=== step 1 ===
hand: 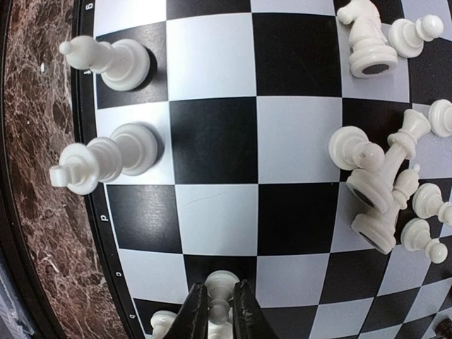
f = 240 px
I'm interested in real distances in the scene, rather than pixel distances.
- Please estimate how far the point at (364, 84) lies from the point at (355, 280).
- 3 in
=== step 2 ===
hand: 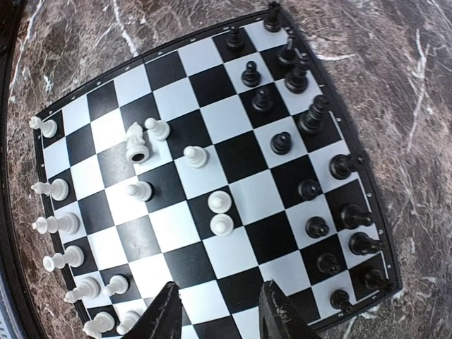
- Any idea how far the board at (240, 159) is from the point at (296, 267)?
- 4 in
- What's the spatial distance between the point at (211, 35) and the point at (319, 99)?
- 5 in
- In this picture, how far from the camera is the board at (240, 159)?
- 7 in
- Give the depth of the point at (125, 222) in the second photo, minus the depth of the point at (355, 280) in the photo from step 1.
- 3 in
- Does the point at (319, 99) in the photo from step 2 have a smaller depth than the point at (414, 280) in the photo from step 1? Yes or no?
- no
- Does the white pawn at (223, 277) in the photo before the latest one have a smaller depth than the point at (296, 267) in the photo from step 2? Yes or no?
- yes
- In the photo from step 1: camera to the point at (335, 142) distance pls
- 3 in
